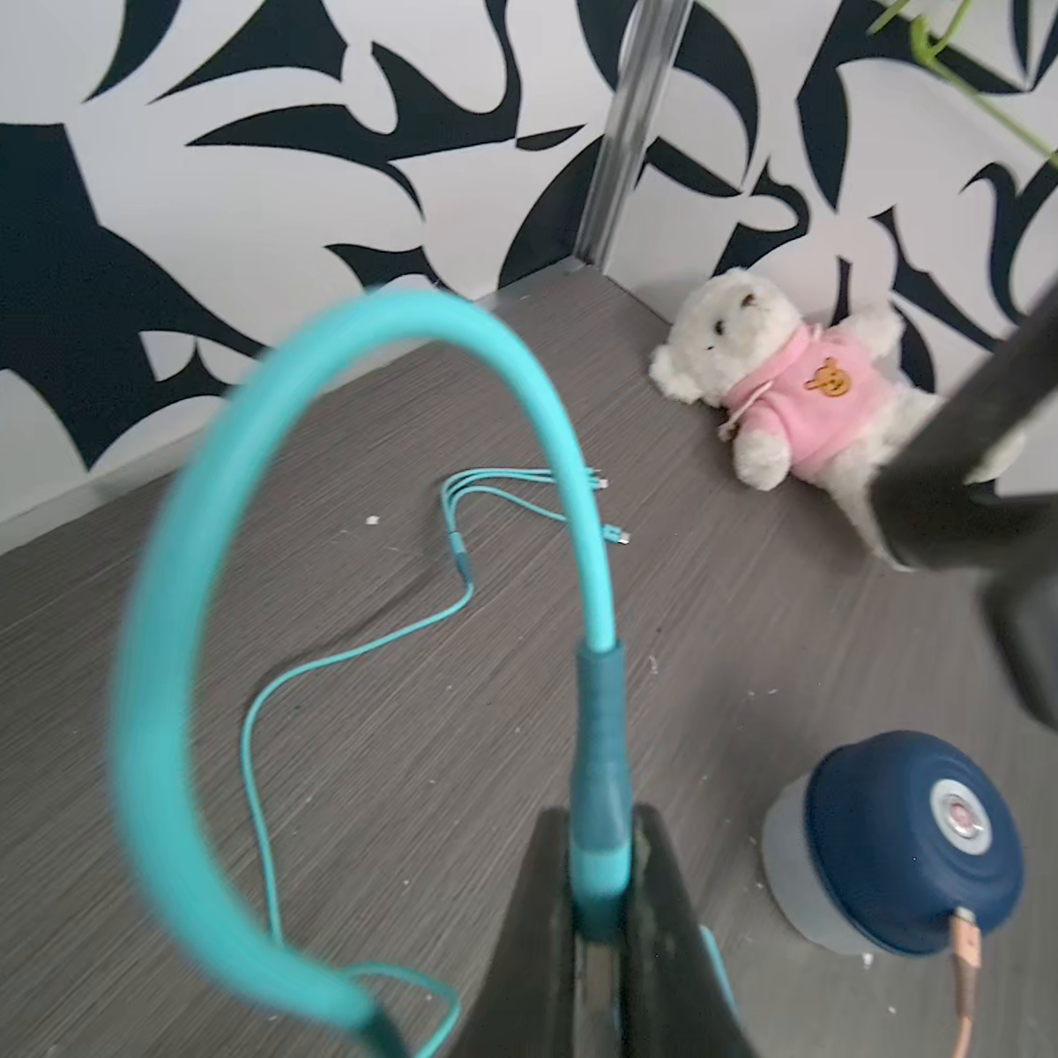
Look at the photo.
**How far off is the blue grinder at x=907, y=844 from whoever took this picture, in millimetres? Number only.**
260

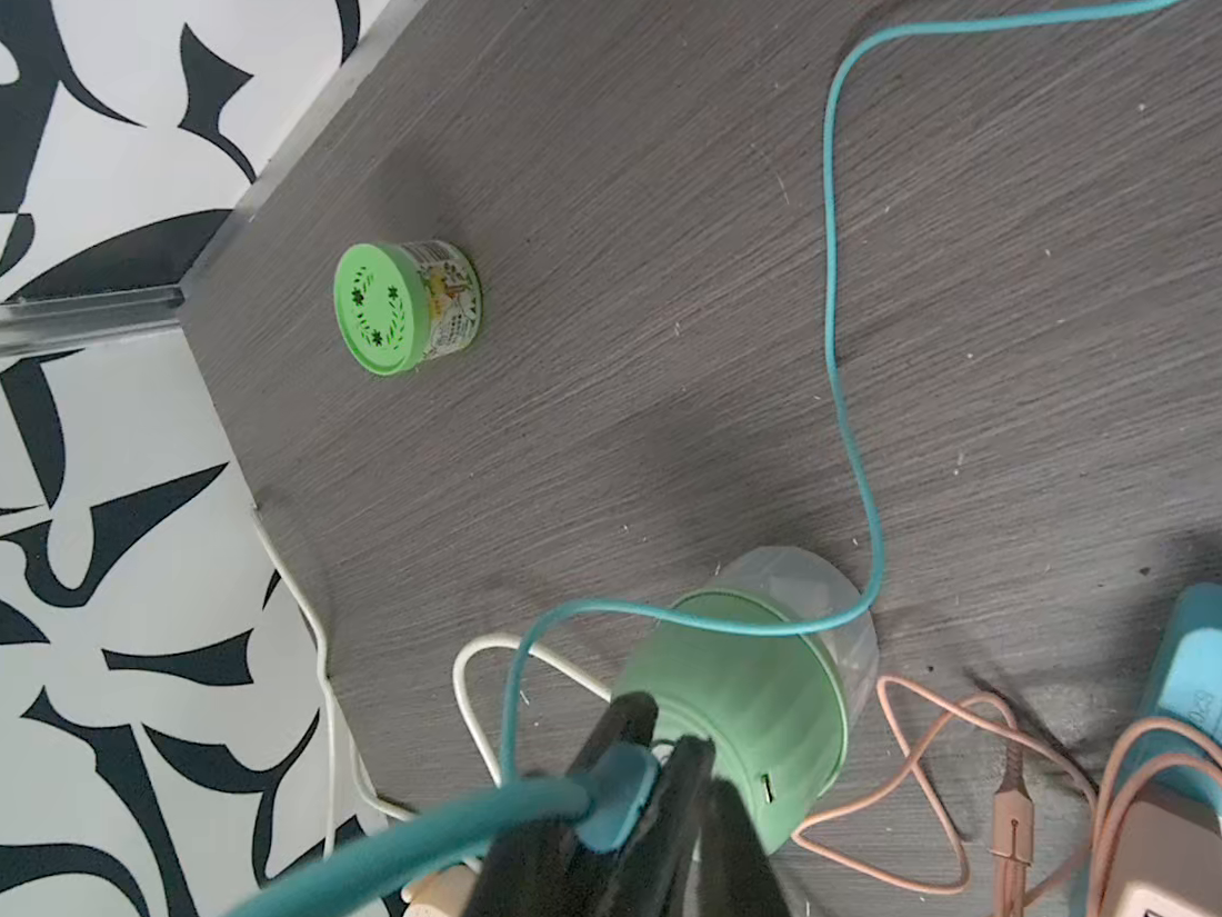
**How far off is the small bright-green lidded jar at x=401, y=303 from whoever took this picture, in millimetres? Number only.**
393

